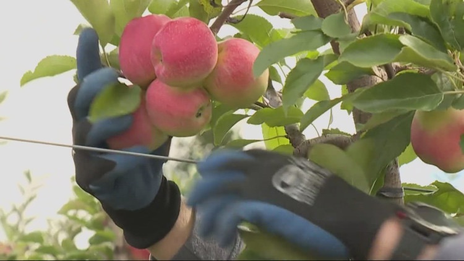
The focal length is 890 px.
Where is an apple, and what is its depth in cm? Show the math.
Position in the image: (139, 48)
Opposite edges: (133, 83), (146, 15)
Size in pixels = sqrt((146 - 133)^2 + (83 - 15)^2) = 69 px
Physical size: about 7.0 cm
Distance = focal length * physical size / size in pixels = 890 * 7.0 / 69 = 90.3 cm
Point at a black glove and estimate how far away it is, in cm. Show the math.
Position in the image: (118, 171)
Opposite edges: (79, 36), (153, 242)
Size in pixels = sqrt((153 - 79)^2 + (242 - 36)^2) = 219 px
Physical size: about 23.4 cm
Distance = focal length * physical size / size in pixels = 890 * 23.4 / 219 = 95.1 cm
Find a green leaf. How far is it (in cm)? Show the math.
Position in the image: (394, 52)
Opposite edges: (344, 49), (450, 58)
Size in pixels = sqrt((450 - 344)^2 + (58 - 49)^2) = 106 px
Physical size: about 9.7 cm
Distance = focal length * physical size / size in pixels = 890 * 9.7 / 106 = 81.4 cm
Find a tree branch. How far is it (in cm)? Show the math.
Position in the image: (289, 128)
Opposite edges: (267, 83), (299, 144)
Size in pixels = sqrt((299 - 267)^2 + (144 - 83)^2) = 69 px
Physical size: about 8.4 cm
Distance = focal length * physical size / size in pixels = 890 * 8.4 / 69 = 108.3 cm
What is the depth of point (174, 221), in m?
1.08
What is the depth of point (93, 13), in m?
0.94
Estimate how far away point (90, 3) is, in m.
0.94
